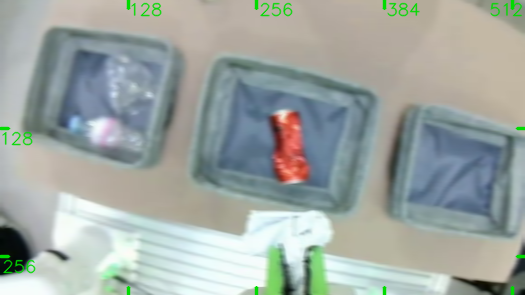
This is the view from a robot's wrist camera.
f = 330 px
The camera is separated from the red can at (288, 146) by fifty-five centimetres.
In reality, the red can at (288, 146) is five centimetres wide.
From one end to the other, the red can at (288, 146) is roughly twelve centimetres.
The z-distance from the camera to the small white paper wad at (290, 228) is fifteen centimetres.
